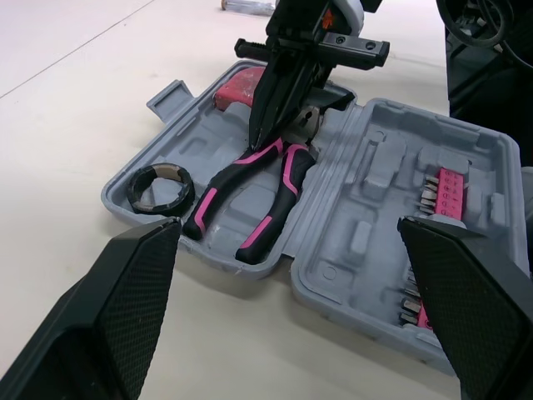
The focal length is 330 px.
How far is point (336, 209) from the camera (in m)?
0.21
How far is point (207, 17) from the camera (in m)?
0.40
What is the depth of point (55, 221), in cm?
20.5
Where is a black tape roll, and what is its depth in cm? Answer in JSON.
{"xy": [143, 178], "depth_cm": 21.4}
